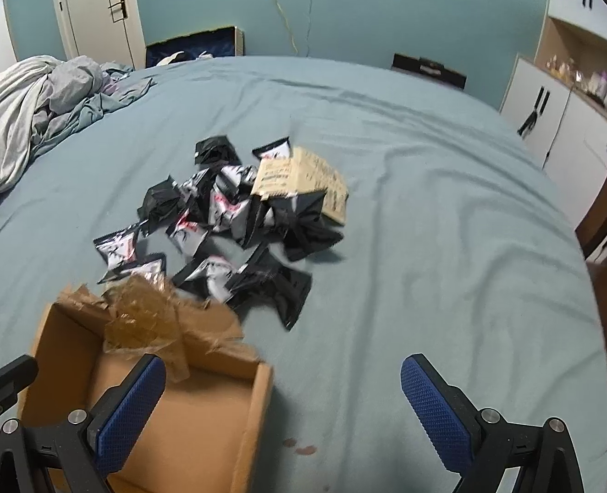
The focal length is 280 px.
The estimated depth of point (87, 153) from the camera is 16 inches.
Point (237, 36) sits 51 inches from the camera.
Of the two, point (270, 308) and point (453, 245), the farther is point (453, 245).
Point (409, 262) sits 11 inches from the camera.
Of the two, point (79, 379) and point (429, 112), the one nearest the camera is point (79, 379).
